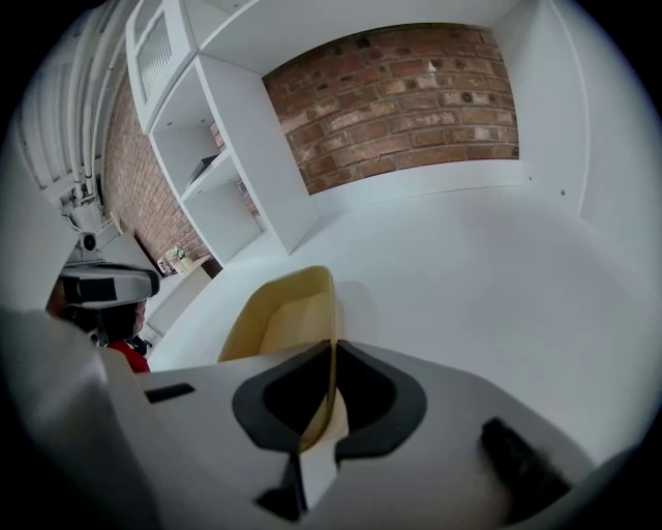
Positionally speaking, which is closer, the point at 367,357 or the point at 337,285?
the point at 367,357

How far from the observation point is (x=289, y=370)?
64 mm

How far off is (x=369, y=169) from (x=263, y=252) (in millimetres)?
435

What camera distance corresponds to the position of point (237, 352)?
14.1 cm

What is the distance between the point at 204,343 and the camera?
213mm

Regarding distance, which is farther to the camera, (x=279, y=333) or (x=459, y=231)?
(x=459, y=231)

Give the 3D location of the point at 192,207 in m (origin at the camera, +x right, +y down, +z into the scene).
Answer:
(-0.421, -0.164, 0.357)

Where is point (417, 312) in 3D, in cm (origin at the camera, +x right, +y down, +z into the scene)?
(8.9, 5.3, 15.2)

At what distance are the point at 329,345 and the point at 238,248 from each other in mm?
540

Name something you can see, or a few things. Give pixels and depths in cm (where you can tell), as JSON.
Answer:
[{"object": "brick wall", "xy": [403, 83]}, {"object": "container", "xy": [278, 312], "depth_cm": 19.4}]

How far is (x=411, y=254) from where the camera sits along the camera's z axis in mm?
226

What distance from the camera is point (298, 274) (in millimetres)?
177

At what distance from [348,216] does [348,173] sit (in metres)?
0.193

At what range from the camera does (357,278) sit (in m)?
0.225

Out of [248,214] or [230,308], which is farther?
[248,214]

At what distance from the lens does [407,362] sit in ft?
0.228

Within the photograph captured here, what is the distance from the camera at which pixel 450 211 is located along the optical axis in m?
0.284

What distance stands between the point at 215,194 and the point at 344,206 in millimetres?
441
